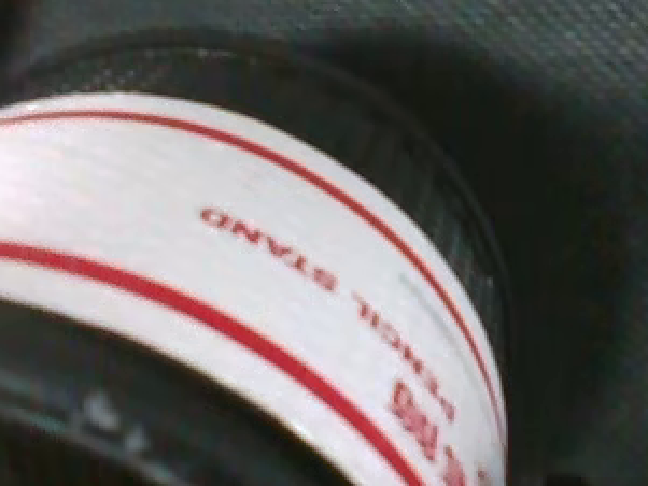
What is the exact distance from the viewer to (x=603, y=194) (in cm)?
20.7

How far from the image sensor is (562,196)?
8.17 inches

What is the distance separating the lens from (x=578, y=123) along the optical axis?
20.6cm

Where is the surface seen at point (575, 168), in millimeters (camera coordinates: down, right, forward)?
(-12, 40, 207)

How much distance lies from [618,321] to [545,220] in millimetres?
20

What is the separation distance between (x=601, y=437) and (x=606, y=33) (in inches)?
2.58

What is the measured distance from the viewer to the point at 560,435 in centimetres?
21.3

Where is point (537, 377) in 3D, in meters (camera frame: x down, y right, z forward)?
(0.022, 0.035, 0.212)

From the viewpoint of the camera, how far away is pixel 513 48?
0.673ft

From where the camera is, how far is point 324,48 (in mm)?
209

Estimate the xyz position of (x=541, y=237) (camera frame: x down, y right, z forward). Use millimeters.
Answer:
(-1, 35, 209)

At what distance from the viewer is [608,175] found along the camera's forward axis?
20.6cm

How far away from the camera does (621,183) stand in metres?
0.21

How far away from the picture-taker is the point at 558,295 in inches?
8.26
